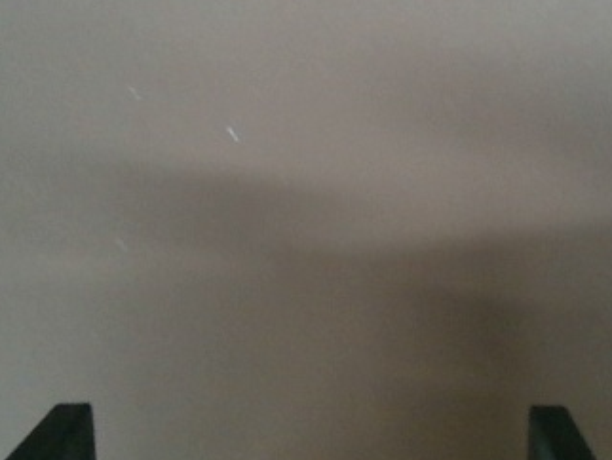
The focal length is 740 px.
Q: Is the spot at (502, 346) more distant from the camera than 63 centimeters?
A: Nope
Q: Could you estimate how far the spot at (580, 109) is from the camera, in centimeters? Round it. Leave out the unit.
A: 25
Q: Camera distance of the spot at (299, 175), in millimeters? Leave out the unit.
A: 262
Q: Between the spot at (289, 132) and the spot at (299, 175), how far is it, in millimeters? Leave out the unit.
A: 16
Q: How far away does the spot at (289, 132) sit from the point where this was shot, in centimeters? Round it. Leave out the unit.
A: 26
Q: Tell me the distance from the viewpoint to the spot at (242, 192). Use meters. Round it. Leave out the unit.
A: 0.27
